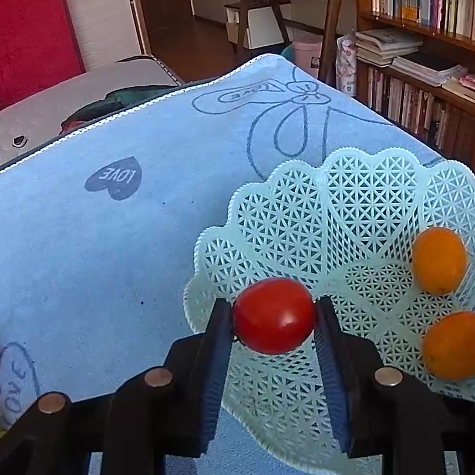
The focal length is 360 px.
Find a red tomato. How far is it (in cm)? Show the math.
Location: (274, 315)
Edge pixels: (274, 278), (274, 354)
Apparent size = 354 - 278 = 76 px
True size ~ 2.4 cm
Depth = focal length * true size / apparent size = 360 * 2.4 / 76 = 11.4 cm
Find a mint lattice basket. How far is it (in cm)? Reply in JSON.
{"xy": [336, 227], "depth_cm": 25.0}
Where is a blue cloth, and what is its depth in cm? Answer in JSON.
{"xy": [62, 264], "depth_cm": 26.6}
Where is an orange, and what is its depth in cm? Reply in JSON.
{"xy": [457, 343], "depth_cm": 15.9}
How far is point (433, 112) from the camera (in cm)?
151.5
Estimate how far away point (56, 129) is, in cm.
129.3
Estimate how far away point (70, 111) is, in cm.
142.7
